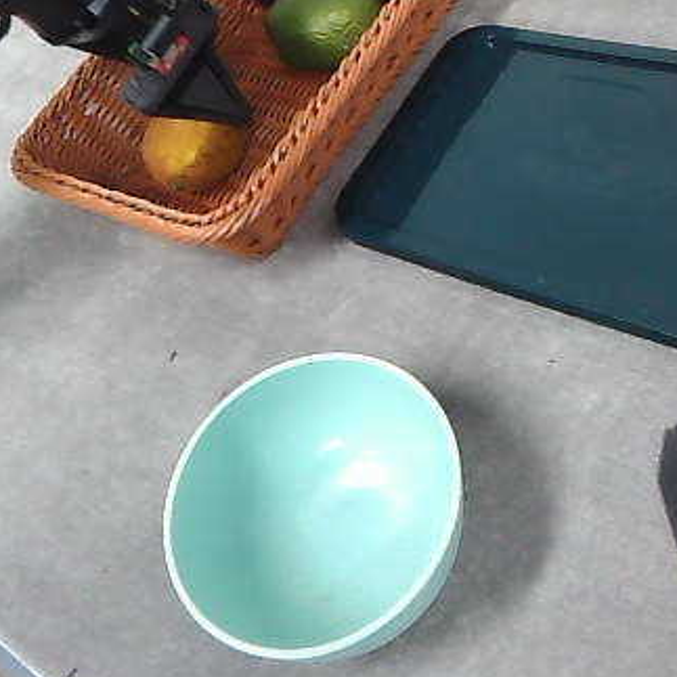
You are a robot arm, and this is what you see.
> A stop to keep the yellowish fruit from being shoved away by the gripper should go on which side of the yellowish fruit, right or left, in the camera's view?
left
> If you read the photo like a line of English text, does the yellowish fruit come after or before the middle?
before
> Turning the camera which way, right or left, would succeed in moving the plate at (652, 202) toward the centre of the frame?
right
